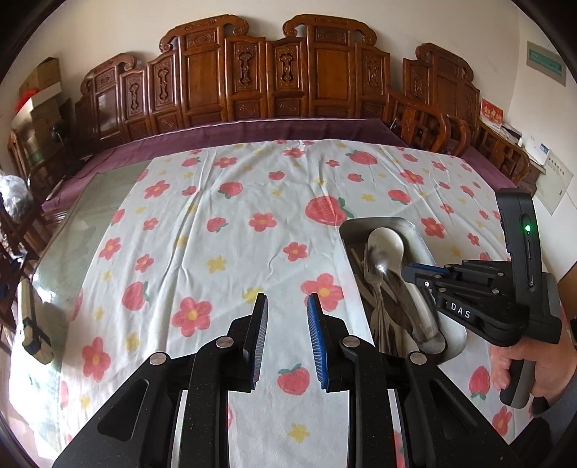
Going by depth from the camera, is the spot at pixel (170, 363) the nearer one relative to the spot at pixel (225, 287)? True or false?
true
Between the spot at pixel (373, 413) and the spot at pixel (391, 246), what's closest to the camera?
The closer one is the spot at pixel (373, 413).
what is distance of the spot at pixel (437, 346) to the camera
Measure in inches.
The depth is 8.2 inches.
